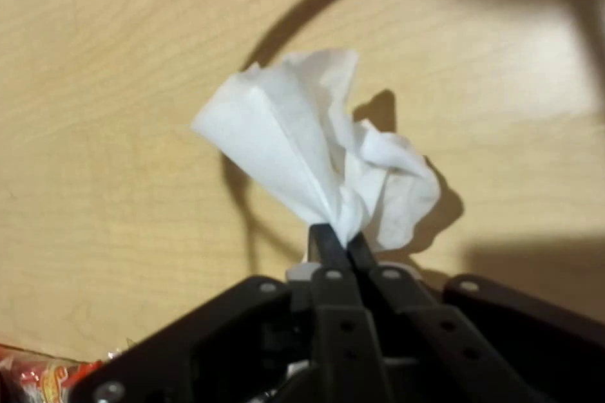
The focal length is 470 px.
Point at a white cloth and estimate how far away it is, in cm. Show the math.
Location: (277, 131)
Endpoints: (248, 70), (424, 216)
Size in pixels = √((424 - 248)² + (216 - 70)²) = 229 px
Actual size ≈ 7.9 cm
Depth = focal length × actual size / size in pixels = 470 × 7.9 / 229 = 16.2 cm
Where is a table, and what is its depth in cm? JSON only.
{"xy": [64, 192], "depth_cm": 33.0}
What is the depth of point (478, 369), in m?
0.085
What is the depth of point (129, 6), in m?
0.267
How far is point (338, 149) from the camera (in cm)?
15.7
